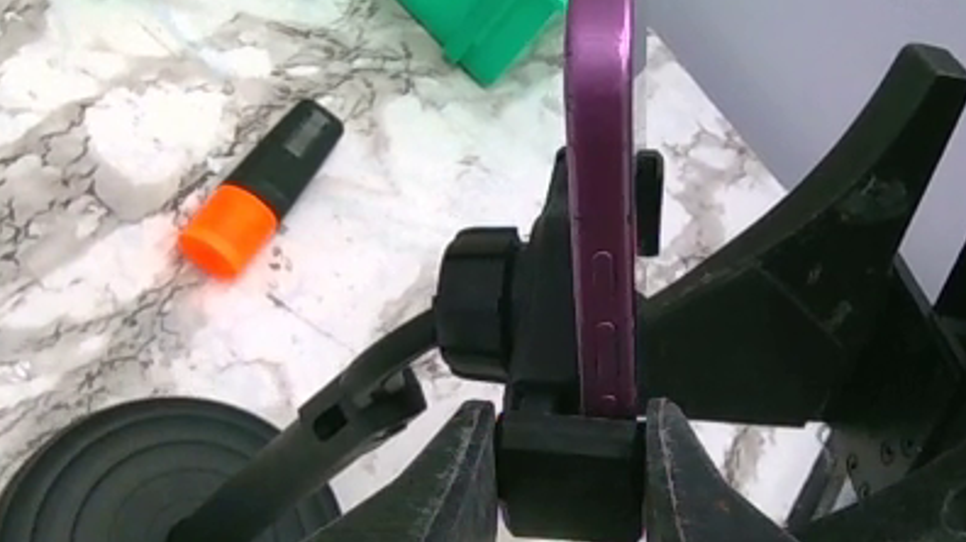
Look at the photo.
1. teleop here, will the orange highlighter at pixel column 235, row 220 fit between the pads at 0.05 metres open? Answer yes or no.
yes
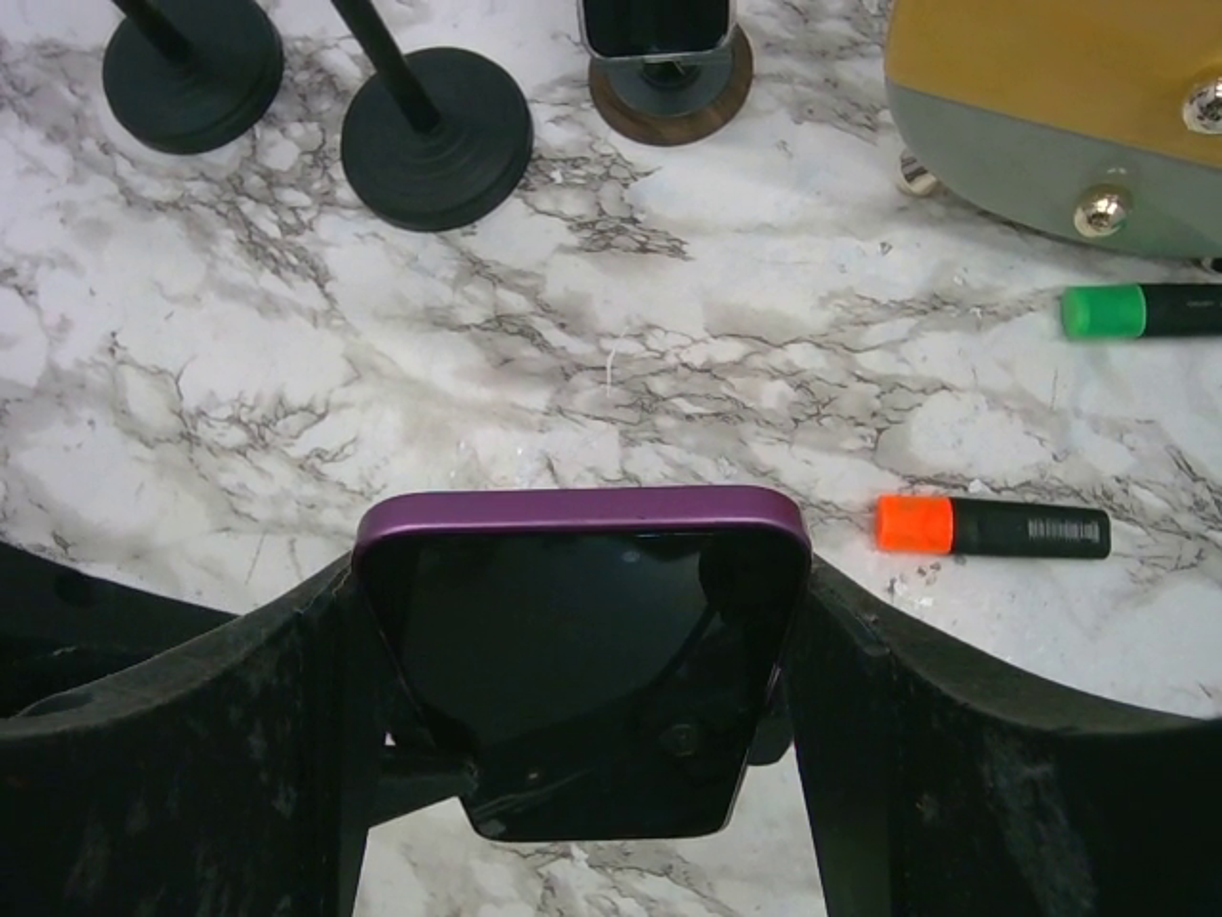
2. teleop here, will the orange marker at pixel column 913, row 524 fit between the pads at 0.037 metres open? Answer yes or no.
yes
